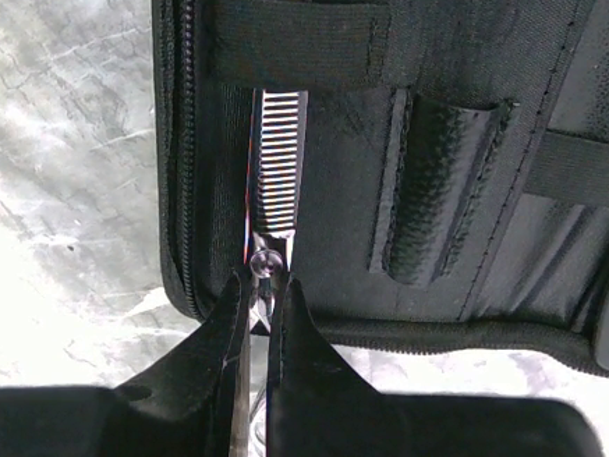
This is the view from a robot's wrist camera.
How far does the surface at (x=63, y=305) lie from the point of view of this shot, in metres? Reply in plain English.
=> The surface at (x=63, y=305) sits 0.16 metres from the camera.
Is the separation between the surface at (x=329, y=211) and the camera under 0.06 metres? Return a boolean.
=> False
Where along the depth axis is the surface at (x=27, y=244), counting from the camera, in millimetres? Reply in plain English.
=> The distance from the camera to the surface at (x=27, y=244) is 148 millimetres.
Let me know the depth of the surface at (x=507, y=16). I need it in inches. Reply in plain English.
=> In camera coordinates, the surface at (x=507, y=16) has a depth of 5 inches.
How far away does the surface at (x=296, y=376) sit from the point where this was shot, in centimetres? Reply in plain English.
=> The distance from the camera to the surface at (x=296, y=376) is 8 centimetres.
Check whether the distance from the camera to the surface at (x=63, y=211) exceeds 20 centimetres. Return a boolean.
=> False
